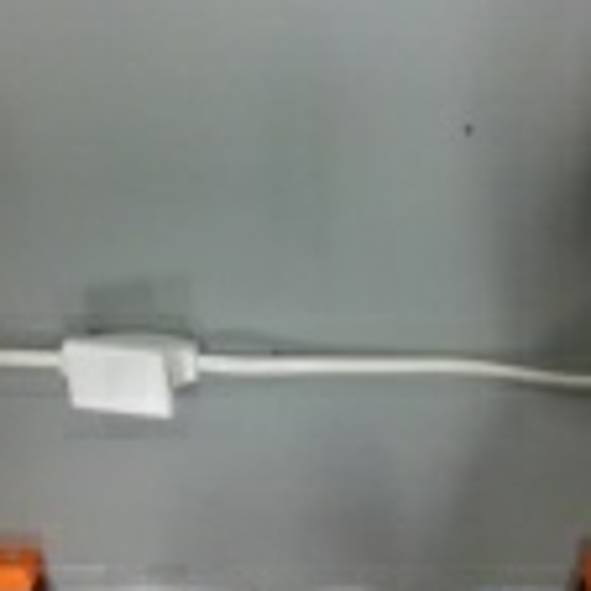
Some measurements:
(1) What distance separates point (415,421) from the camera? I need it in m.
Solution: Roughly 0.356 meters
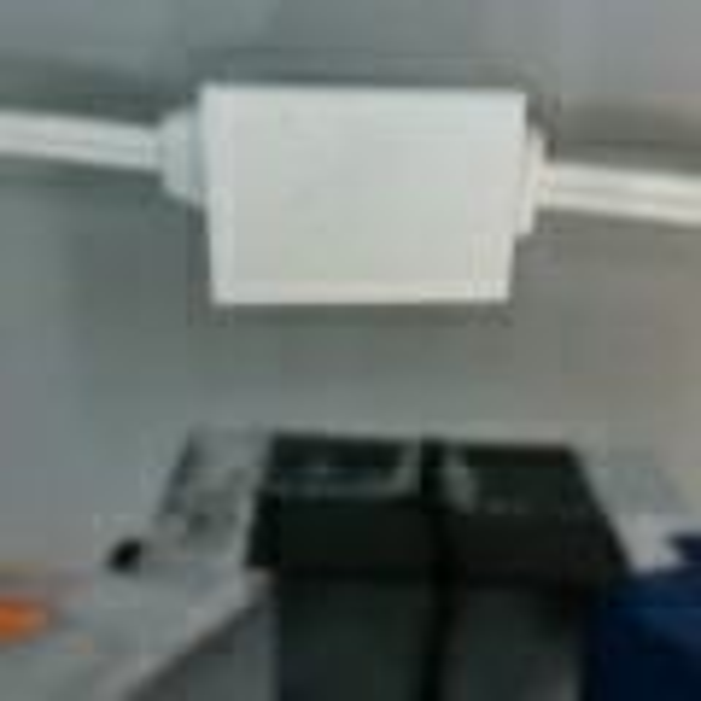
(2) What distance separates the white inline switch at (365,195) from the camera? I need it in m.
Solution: Roughly 0.123 meters
